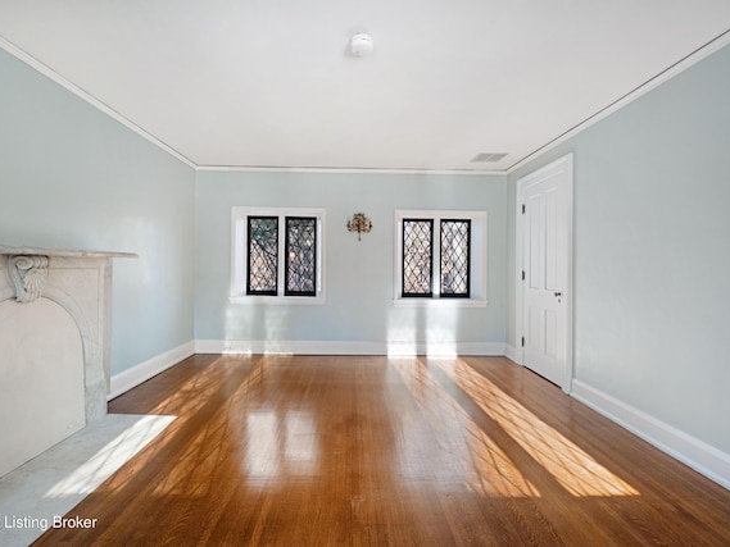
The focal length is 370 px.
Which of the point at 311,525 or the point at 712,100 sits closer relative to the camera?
the point at 311,525

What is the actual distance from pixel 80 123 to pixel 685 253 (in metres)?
4.53

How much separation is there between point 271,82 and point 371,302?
121 inches

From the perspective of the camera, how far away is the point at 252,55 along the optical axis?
93.5 inches

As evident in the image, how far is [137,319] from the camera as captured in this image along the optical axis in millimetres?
3704

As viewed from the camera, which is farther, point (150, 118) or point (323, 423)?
point (150, 118)

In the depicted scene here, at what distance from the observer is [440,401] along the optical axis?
3.36 meters

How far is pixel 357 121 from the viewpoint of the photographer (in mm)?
3394

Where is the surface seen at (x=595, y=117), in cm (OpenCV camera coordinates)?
(202, -137, 323)

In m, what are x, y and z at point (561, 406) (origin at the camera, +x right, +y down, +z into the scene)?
(1.74, 1.19, 3.28)

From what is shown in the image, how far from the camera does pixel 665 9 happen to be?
1936 mm

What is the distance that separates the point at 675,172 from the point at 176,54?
11.1 ft

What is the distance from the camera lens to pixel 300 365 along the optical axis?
4503 mm

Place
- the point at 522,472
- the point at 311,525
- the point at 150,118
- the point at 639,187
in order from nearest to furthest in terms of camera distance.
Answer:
the point at 311,525 < the point at 522,472 < the point at 639,187 < the point at 150,118

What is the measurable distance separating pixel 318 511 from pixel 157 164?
3856 mm

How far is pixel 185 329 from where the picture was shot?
15.6ft

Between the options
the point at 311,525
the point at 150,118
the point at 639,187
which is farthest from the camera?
the point at 150,118

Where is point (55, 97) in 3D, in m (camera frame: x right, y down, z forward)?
(-2.28, -1.29, 2.69)

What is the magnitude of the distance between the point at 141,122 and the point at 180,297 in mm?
2065

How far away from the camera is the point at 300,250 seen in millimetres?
5198

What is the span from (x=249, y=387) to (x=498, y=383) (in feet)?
8.43

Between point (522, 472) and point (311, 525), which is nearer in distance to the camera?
point (311, 525)

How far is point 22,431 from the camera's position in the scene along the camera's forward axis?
221 centimetres
